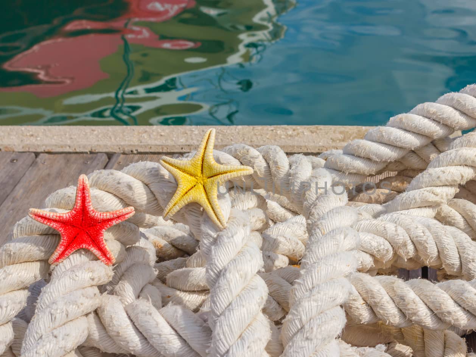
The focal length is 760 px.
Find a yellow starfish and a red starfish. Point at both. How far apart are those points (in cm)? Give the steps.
Yellow starfish: at (201, 180), depth: about 74.4 cm
Red starfish: at (82, 225), depth: about 73.8 cm
Offset across the image: about 12.3 cm
Depth offset = 74.4 - 73.8 = 0.6 cm
Distance = sqrt(offset across the image^2 + depth offset^2) = sqrt(12.3^2 + 0.6^2) = 12.3 cm
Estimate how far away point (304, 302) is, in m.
0.723
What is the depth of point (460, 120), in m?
0.972
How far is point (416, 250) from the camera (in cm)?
88.5
